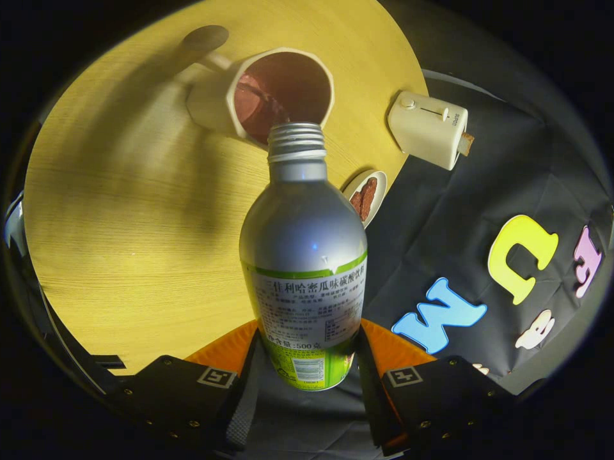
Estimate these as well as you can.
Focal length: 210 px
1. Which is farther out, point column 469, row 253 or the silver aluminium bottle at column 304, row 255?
Point column 469, row 253 is the more distant one.
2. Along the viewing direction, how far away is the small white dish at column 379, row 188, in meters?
Maybe 0.529 meters.
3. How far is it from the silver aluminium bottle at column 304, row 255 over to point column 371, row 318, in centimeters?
My estimate is 76.8 centimeters.
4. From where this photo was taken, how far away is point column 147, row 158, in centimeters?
Roughly 15.6 centimeters.
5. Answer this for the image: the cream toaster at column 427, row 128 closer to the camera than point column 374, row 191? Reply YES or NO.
YES
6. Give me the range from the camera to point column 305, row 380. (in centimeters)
Looks like 10.5 centimeters.
